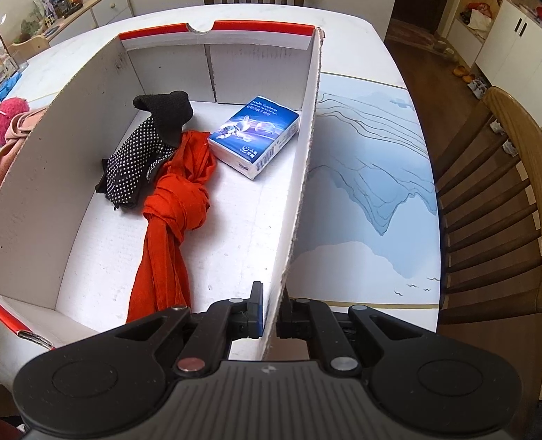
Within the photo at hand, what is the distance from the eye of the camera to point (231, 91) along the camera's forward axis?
227 millimetres

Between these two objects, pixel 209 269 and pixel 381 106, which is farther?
pixel 381 106

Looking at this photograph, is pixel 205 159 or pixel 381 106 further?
pixel 381 106

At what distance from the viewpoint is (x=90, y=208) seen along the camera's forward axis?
20.3 centimetres

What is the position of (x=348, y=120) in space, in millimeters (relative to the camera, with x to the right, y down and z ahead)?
(81, -105, 250)

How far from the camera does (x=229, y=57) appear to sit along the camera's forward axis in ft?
0.634

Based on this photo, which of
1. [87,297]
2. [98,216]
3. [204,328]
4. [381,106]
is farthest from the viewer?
[381,106]

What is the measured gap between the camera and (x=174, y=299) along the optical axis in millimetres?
166

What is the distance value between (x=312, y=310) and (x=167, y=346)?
0.167 ft

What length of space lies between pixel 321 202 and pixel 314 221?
1.8cm

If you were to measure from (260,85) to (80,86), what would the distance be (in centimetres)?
16.6

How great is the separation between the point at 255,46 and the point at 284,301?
0.195 m

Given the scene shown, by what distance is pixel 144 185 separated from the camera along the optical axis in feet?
0.681

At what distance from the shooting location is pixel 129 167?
0.195 metres

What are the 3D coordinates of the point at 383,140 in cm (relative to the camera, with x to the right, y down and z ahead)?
(11.5, -8.3, 24.0)

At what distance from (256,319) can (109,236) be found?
181 millimetres

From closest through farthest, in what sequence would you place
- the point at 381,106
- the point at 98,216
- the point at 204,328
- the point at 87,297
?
the point at 204,328
the point at 87,297
the point at 98,216
the point at 381,106

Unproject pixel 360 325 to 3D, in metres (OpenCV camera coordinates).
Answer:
(0.029, 0.034, 0.076)

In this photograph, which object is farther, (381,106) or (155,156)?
(381,106)

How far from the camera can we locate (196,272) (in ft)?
0.626

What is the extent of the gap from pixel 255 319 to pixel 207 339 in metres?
0.027

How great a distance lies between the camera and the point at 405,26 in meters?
1.684

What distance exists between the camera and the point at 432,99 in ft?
4.226
